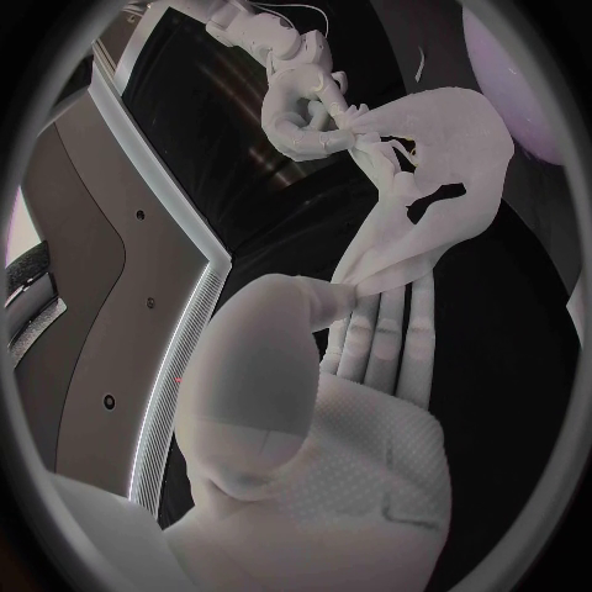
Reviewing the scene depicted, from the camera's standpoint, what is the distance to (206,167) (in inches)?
42.51

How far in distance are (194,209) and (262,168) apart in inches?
29.80

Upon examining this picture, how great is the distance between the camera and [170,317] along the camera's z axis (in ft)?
3.427

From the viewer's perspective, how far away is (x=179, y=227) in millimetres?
1180

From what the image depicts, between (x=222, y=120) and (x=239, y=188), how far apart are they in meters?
0.456

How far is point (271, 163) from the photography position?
1.051 m

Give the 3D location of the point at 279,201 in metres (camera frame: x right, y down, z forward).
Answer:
(-0.148, -0.616, 1.251)

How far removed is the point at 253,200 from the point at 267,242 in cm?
30.7

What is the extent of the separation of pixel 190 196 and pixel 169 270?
624 millimetres

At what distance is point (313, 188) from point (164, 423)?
69.44 inches

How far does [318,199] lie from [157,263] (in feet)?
4.284

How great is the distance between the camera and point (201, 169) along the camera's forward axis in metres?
1.093

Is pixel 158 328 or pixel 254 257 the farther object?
pixel 254 257

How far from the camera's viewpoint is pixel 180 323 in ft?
3.619

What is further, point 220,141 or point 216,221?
point 216,221

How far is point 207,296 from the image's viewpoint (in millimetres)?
1334

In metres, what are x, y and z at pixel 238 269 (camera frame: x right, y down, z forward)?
(-0.534, -0.202, 1.444)

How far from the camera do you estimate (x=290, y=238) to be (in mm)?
1159

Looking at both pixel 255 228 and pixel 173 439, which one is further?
pixel 255 228

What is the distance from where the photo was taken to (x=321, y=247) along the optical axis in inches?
36.27

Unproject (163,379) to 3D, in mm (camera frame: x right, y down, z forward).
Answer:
(-955, 466, 907)
